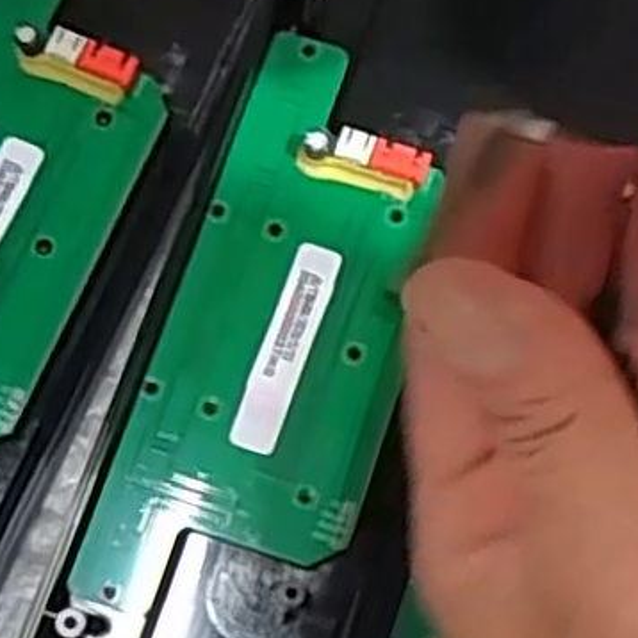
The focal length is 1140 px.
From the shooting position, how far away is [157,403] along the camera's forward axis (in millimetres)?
250

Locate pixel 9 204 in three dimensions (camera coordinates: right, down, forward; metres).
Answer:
(-0.071, -0.026, 0.261)

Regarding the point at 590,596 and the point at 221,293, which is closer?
the point at 590,596

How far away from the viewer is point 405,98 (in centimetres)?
28.0

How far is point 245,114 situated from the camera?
0.27 meters

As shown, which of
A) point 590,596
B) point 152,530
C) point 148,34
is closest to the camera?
point 590,596

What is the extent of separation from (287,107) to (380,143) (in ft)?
0.08

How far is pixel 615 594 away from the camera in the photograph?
143 millimetres

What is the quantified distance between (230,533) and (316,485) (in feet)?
0.07

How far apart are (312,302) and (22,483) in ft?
0.25

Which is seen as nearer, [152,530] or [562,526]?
[562,526]

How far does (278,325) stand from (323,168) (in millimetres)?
38

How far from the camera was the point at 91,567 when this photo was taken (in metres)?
0.24

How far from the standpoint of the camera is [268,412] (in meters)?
0.25

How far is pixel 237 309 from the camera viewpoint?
257mm

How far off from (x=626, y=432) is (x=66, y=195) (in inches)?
6.24

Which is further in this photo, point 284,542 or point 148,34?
point 148,34

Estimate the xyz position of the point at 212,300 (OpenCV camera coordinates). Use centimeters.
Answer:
(-2.4, -0.4, 25.8)

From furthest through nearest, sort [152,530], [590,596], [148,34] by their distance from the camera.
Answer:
[148,34]
[152,530]
[590,596]

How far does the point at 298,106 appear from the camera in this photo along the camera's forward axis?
272 millimetres

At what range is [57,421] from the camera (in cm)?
25.3

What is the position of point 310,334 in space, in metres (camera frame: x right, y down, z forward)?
(-0.002, 0.004, 0.257)
